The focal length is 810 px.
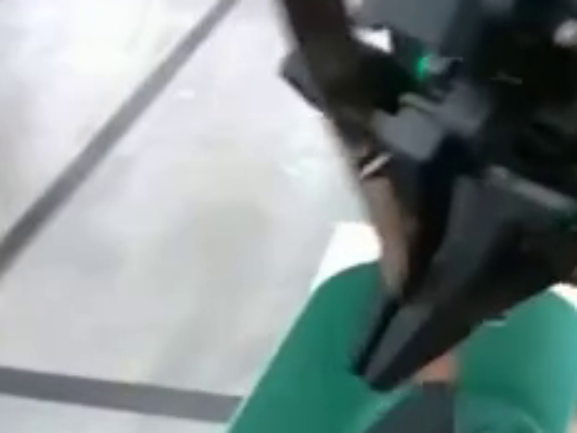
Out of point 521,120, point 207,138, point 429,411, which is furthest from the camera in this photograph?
point 207,138

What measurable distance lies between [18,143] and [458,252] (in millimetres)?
2757

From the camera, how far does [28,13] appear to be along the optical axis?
12.079 ft

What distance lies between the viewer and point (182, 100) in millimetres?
2910

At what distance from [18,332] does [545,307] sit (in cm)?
179.7

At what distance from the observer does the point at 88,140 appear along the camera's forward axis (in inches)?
110.49

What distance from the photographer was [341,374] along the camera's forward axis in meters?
0.580

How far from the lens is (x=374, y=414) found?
0.597m

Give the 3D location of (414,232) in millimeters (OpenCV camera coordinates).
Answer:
(41, 5, 263)

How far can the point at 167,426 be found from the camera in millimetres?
1774

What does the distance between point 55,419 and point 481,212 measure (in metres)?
1.754

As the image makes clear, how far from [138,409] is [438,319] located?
65.33 inches

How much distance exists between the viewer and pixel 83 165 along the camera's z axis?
8.812 feet

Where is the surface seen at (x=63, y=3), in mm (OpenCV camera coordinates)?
(-885, -865, 3731)

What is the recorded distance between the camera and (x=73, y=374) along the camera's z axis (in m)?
1.967

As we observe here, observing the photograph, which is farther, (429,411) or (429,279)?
(429,279)

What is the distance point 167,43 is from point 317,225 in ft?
4.369

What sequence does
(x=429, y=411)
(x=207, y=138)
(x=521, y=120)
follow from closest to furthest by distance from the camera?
(x=429, y=411), (x=521, y=120), (x=207, y=138)

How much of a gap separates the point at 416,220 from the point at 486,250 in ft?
0.086

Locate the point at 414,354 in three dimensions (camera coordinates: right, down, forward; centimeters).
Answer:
(4.1, 4.5, 26.2)

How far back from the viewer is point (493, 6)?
0.219 meters
